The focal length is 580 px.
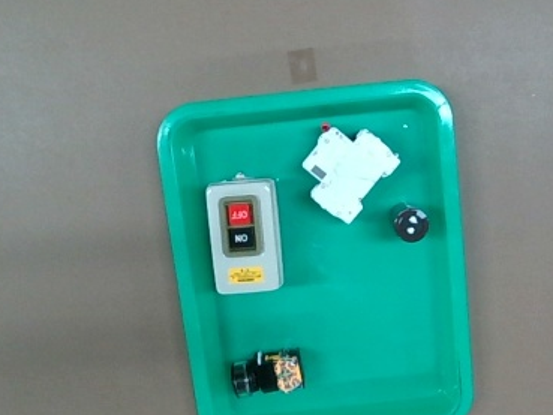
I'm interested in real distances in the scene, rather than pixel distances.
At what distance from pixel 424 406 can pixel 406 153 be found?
248mm

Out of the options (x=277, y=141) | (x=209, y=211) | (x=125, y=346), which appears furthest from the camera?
(x=125, y=346)

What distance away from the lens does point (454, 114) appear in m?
0.530

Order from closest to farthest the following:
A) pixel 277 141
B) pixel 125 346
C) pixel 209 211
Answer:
pixel 209 211 → pixel 277 141 → pixel 125 346

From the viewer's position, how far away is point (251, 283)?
514 mm

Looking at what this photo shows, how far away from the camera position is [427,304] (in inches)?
21.67

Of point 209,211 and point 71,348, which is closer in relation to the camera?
point 209,211

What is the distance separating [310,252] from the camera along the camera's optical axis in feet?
1.828

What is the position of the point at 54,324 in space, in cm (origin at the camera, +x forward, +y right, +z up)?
(59.1, -21.6, -11.6)

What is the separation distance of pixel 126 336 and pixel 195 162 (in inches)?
7.31

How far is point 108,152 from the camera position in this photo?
0.566 m

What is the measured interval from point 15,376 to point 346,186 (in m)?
0.383

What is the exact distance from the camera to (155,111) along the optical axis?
557 mm

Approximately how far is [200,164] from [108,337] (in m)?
0.196

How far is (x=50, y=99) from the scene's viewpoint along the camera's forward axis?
565 millimetres

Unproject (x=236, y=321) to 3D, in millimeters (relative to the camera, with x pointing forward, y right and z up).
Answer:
(573, -38, -112)

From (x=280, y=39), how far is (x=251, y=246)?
0.190m

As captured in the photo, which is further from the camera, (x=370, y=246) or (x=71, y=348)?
(x=71, y=348)

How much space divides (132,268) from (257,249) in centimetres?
14.1

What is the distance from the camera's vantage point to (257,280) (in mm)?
513

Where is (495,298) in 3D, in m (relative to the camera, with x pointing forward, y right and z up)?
(0.546, 0.214, -0.090)

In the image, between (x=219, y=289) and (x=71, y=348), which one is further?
(x=71, y=348)

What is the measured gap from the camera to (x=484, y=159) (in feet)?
1.745
